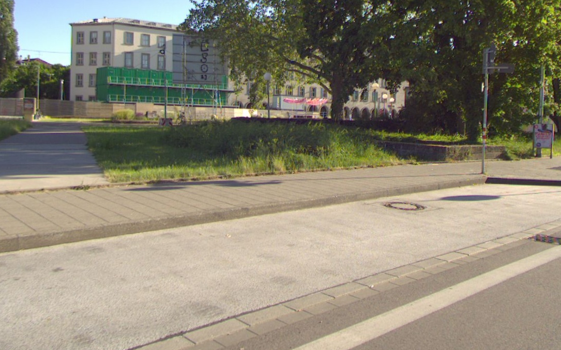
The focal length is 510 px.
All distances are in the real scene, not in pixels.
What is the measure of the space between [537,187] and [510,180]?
1207mm

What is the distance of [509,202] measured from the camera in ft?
33.1

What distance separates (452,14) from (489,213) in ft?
31.2

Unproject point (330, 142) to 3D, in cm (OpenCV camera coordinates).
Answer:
(136, -85, 1401)

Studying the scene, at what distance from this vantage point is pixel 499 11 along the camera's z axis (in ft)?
61.2

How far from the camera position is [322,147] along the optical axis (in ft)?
44.8

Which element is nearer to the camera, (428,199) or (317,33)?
(428,199)

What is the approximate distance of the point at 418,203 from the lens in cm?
962

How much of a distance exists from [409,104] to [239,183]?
66.7 ft

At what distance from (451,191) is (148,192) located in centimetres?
641

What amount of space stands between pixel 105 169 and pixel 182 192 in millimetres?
2654

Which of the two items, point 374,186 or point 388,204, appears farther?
point 374,186

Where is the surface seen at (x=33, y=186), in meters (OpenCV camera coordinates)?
(-3.94, 0.18, 8.08)

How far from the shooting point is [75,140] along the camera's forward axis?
18.2m

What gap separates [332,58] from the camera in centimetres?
2314

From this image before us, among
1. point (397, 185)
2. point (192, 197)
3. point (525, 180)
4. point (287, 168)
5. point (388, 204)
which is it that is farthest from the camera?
point (525, 180)

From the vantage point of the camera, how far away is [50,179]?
8811 mm

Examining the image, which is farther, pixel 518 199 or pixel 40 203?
pixel 518 199

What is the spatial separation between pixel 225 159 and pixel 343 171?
114 inches

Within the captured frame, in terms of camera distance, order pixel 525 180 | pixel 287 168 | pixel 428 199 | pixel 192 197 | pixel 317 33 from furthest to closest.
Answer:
pixel 317 33 → pixel 525 180 → pixel 287 168 → pixel 428 199 → pixel 192 197

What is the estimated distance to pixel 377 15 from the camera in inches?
738

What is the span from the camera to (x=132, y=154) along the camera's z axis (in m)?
13.1

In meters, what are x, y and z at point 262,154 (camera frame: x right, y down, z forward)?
(-0.45, -0.48, 12.40)
